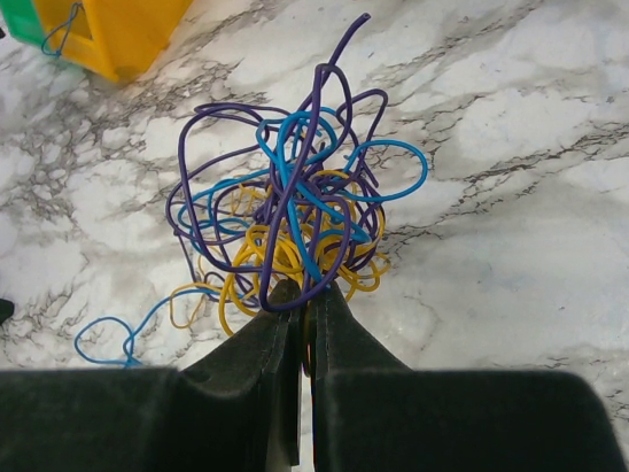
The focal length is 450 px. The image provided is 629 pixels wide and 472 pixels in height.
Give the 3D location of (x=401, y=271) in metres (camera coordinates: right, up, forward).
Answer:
(0.046, -0.019, 0.236)

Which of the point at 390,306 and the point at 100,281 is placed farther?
the point at 100,281

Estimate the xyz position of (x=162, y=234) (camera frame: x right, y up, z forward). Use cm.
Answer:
(-11.1, 0.1, 33.2)

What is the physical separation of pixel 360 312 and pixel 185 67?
10.97 inches

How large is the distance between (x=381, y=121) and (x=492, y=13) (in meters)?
0.091

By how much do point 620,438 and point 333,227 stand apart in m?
0.140

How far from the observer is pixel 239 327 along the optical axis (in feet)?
0.887

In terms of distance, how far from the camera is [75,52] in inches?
16.11

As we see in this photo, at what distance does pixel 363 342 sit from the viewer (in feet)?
0.297

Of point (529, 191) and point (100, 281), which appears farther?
point (100, 281)

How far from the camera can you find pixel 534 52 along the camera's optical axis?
24.1 centimetres

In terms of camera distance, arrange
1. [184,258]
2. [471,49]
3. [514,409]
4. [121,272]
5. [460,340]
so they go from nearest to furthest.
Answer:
[514,409] < [460,340] < [471,49] < [184,258] < [121,272]

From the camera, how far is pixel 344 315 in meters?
0.108

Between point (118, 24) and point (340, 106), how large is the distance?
22.2 centimetres

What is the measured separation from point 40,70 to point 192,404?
618 millimetres

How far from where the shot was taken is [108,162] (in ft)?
1.304

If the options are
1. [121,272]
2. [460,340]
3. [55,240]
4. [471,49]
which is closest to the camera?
[460,340]

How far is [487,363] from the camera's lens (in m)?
0.201

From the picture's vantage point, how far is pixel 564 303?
194mm

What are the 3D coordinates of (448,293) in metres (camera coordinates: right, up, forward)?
(0.066, -0.028, 0.220)

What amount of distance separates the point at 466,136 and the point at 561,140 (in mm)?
48

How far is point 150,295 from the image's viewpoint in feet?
1.040

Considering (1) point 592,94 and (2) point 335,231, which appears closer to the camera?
(2) point 335,231
